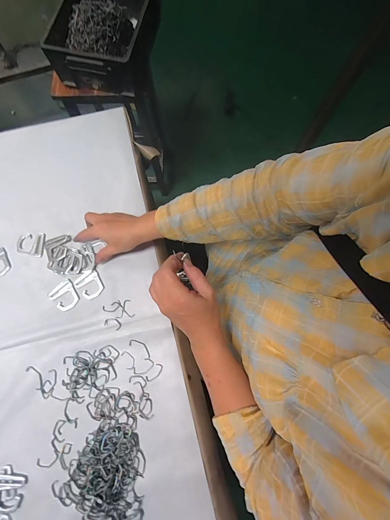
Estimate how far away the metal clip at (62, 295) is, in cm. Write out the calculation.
Edges: (49, 299), (70, 280)
True size ≈ 5.4 cm
Size in the image = √((70 - 49)² + (299 - 280)²) = 28 px
Focal length ≈ 240 px
Depth = focal length × true size / size in the image = 240 × 5.4 / 28 = 46.3 cm
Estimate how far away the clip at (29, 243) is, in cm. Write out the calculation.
Edges: (16, 245), (44, 245)
True size ≈ 5.5 cm
Size in the image = 44 - 16 = 28 px
Depth = focal length × true size / size in the image = 240 × 5.5 / 28 = 47.1 cm
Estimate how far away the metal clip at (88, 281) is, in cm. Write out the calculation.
Edges: (75, 288), (97, 270)
True size ≈ 5.4 cm
Size in the image = √((97 - 75)² + (288 - 270)²) = 28 px
Depth = focal length × true size / size in the image = 240 × 5.4 / 28 = 46.3 cm
